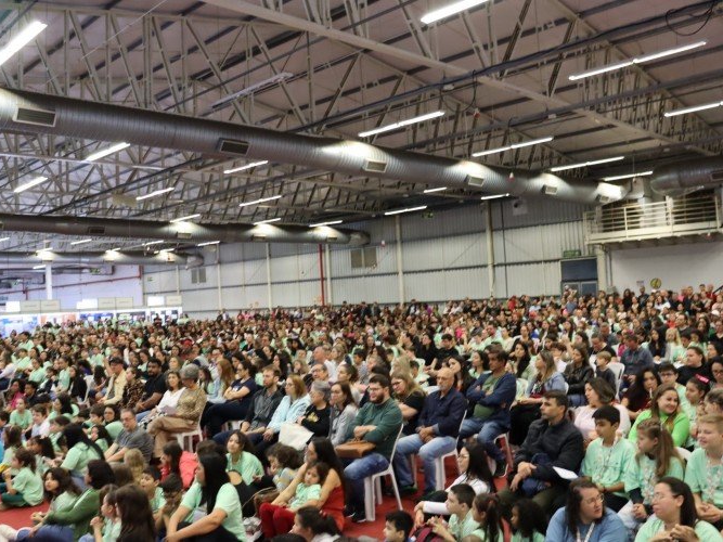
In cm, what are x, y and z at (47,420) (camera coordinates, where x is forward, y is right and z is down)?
(879, -421, 199)

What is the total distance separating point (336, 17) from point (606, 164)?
12.7 m

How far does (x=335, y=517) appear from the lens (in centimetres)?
506

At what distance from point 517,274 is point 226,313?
16.9 m

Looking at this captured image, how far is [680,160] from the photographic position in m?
17.1

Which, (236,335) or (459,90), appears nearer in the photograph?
(459,90)

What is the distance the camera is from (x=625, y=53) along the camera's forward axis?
43.9ft

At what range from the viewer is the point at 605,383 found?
216 inches

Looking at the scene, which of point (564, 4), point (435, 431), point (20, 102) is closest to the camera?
point (435, 431)

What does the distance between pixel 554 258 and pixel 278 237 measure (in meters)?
9.74

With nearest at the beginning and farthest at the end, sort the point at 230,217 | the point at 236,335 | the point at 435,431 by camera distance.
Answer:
1. the point at 435,431
2. the point at 236,335
3. the point at 230,217

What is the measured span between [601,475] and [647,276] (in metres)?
17.6

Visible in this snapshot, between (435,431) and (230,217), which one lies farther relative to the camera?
(230,217)

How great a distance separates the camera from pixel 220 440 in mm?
7168

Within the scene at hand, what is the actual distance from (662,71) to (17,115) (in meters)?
12.4

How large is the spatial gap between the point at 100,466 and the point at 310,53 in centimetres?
889

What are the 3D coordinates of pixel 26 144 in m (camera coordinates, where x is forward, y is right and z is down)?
(17.01, -8.68, -3.27)

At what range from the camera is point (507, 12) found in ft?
37.7

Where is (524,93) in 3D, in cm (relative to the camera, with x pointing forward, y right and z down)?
(1159, 280, -306)

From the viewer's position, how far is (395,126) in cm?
1212

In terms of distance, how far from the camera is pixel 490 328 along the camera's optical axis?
41.6ft

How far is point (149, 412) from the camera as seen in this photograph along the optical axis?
9.31 m

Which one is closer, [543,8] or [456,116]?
[543,8]
